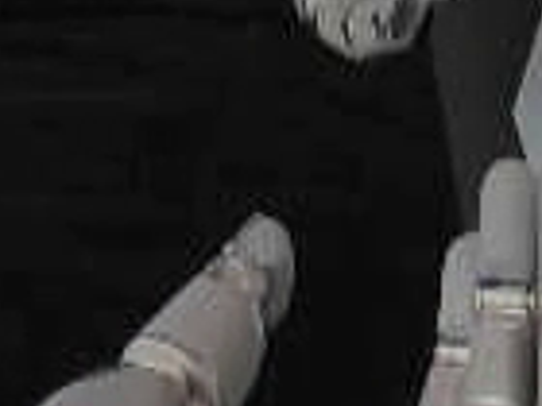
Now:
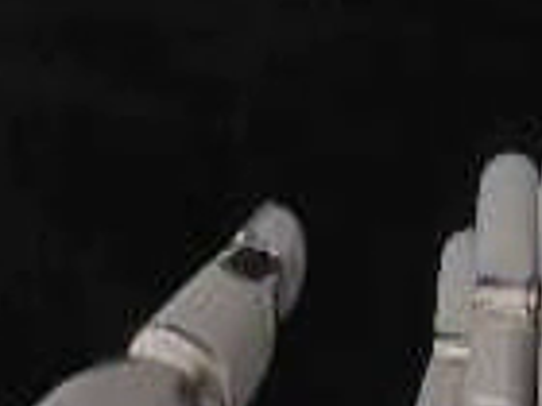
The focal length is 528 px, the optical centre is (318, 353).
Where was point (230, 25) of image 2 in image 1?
[155, 295]
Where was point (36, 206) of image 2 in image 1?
out of view
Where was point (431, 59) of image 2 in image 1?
[341, 337]
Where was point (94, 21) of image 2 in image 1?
[31, 273]
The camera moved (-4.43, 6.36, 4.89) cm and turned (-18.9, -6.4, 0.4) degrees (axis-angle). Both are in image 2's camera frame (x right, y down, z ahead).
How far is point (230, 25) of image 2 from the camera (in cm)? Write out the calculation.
Match in image 1: (155, 295)
Lens distortion: too large to triangulate
Depth by eye ≈ 80.8 cm
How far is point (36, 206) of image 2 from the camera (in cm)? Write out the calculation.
Match in image 1: out of view, so can't triangulate
Depth by eye ≈ 74.7 cm
